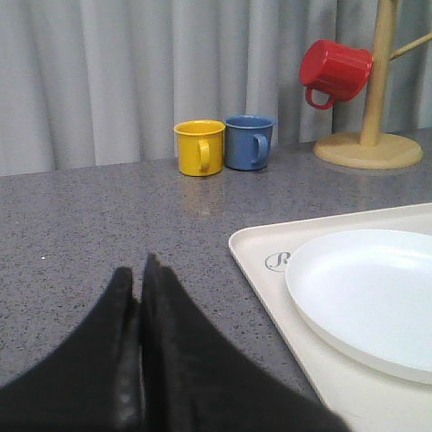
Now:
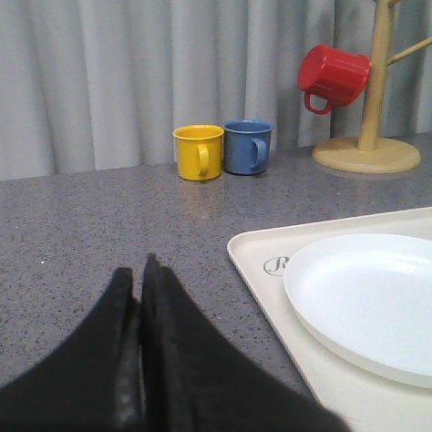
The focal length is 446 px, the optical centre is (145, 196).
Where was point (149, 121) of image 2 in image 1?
[150, 117]
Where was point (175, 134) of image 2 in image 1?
[176, 129]
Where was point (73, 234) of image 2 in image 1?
[73, 230]
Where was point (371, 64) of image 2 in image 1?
[373, 58]
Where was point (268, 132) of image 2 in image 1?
[269, 128]
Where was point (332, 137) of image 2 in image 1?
[333, 132]
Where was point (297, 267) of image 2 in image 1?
[299, 263]
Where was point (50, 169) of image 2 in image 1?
[51, 164]
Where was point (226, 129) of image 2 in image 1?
[227, 125]
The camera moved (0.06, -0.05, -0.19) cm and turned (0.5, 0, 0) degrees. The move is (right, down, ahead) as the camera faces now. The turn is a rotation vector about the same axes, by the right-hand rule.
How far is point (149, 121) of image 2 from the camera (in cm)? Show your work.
Match in image 1: (150, 117)
Lens distortion: small
Corrected for the turn = (150, 117) rotated by (-0.5, 0, 0) degrees = (150, 121)
Parallax in x = 150 − 149 = 1 px, too small to triangulate
Depth ≈ 74.7 cm
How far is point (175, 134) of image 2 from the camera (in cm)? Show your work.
Match in image 1: (176, 129)
Lens distortion: small
Corrected for the turn = (176, 129) rotated by (-0.5, 0, 0) degrees = (176, 133)
Parallax in x = 176 − 175 = 1 px, too small to triangulate
Depth ≈ 67.8 cm
